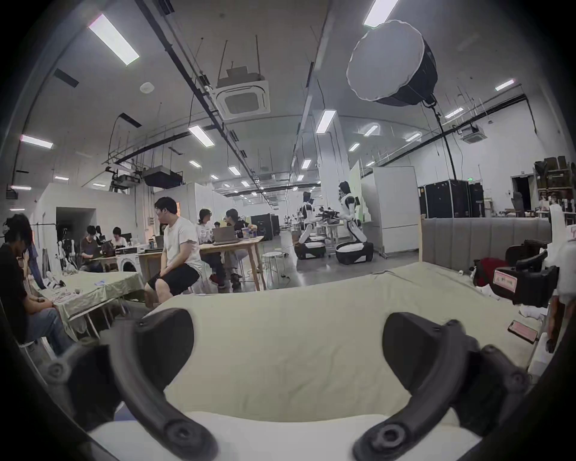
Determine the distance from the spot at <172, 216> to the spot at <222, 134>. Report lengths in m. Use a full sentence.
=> The distance of the spot at <172, 216> from the spot at <222, 134> is about 3.77 meters.
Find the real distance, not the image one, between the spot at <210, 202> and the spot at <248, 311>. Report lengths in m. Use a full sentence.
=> A string stretched from the spot at <210, 202> to the spot at <248, 311> would measure 7.97 meters.
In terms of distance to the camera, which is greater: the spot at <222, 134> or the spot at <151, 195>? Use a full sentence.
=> Of the spot at <222, 134> and the spot at <151, 195>, the one with the larger depth is the spot at <151, 195>.
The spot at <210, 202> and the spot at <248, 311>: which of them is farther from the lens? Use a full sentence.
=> Ranking the spot at <210, 202> and the spot at <248, 311> by depth, the farther comes out as the spot at <210, 202>.
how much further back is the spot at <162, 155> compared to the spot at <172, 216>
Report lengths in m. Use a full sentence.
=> The depth offset of the spot at <162, 155> relative to the spot at <172, 216> is 4.57 meters.
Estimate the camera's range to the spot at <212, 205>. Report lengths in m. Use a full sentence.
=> The image puts the spot at <212, 205> at a depth of 7.91 meters.
